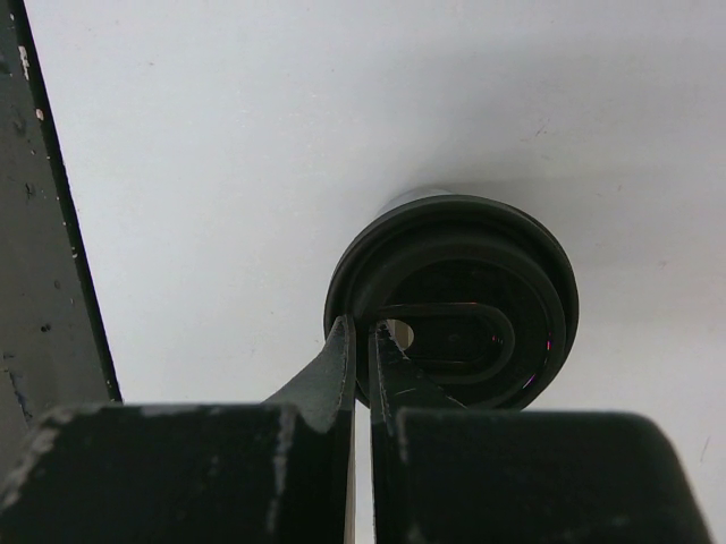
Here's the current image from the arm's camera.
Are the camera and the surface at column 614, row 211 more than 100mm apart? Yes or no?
yes
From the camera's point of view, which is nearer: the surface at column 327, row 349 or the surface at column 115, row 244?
the surface at column 327, row 349
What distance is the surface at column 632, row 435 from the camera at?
33mm
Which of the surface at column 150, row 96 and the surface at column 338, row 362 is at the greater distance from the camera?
the surface at column 150, row 96
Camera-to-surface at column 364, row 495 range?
115mm
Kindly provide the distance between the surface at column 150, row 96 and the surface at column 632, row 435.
256mm
